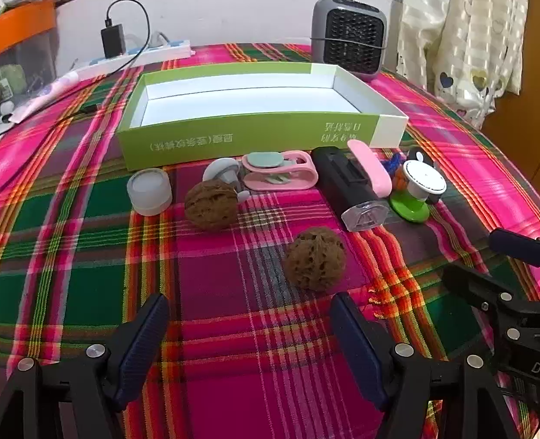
Of the black charger and point (387, 351), which is a longer way from the camera?
black charger
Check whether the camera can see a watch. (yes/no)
no
Where in the image can you see a grey fan heater?
(350, 37)
